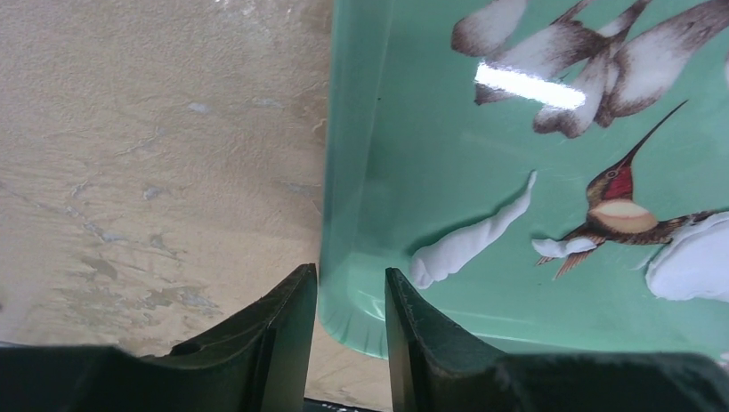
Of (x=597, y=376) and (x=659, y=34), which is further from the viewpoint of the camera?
(x=659, y=34)

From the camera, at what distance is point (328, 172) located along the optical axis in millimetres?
132

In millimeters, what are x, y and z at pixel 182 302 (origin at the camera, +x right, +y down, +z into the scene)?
(-105, 55, 220)

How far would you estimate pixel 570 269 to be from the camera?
15.5 centimetres

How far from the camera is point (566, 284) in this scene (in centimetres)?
16.3

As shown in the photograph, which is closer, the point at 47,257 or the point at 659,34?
the point at 659,34

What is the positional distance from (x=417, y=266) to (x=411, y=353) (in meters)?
0.093

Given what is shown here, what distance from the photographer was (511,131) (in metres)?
0.112

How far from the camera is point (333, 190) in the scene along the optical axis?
138mm

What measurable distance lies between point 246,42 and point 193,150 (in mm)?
48

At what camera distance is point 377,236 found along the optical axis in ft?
0.503

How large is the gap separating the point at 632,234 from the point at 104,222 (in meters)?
0.215

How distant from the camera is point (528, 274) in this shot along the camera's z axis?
0.527ft

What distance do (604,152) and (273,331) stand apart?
10.6 centimetres

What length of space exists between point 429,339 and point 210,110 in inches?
3.69

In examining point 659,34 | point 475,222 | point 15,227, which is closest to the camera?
point 659,34

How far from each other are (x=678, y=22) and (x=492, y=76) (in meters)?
0.041

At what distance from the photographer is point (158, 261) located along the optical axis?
0.189 m

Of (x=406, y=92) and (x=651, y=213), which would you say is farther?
(x=651, y=213)

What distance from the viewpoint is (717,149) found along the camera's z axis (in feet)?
0.352

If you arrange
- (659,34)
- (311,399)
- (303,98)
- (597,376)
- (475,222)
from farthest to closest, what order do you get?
(311,399) → (475,222) → (303,98) → (659,34) → (597,376)

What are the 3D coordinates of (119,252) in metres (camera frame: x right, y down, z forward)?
(-0.119, 0.023, 0.186)

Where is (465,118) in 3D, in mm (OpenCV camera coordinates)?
(29, -25, 111)
